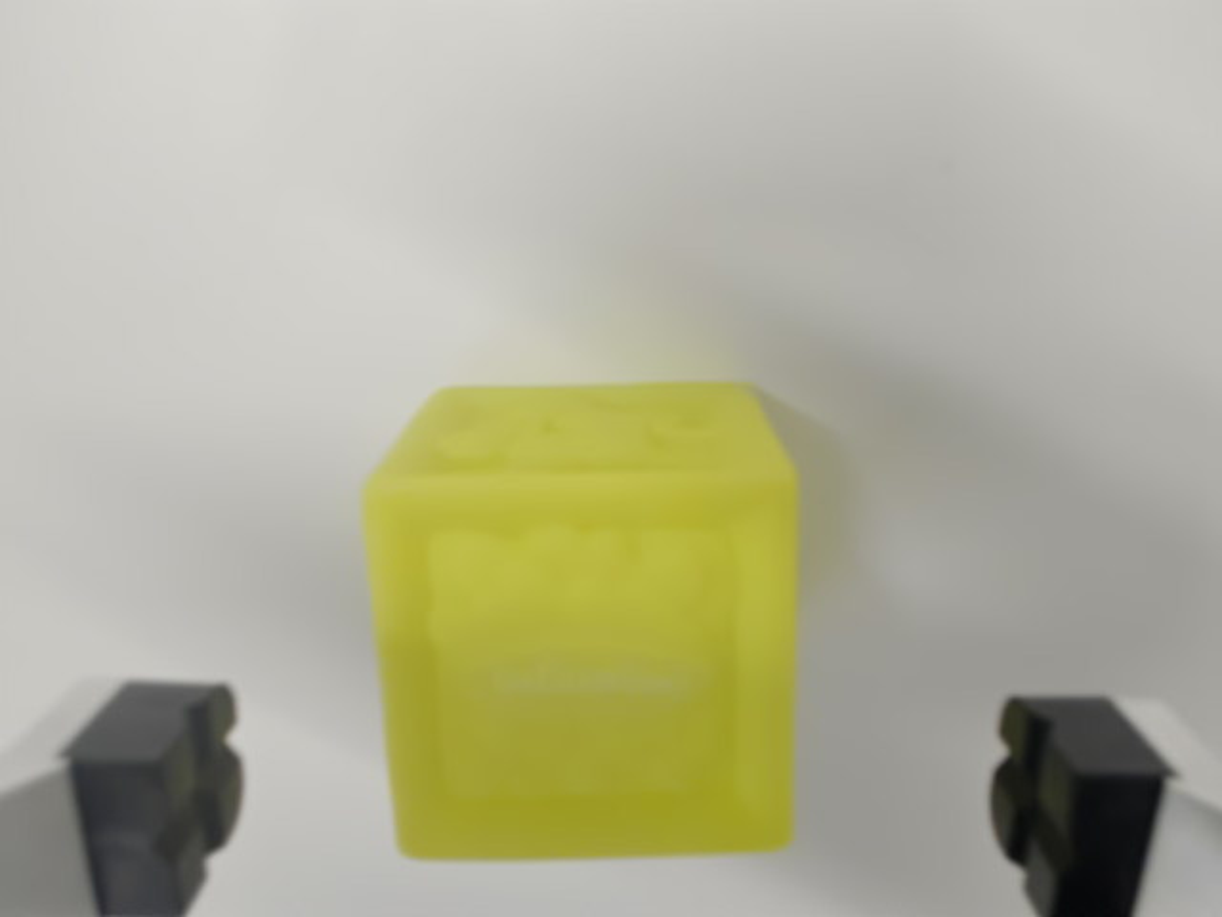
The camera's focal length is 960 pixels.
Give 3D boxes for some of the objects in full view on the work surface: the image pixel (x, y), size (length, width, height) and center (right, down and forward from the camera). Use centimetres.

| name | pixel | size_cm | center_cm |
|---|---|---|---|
| yellow cube block | [583, 598] | [5.4, 5.3, 5.3] | [-0.3, 2.0, 14.8] |

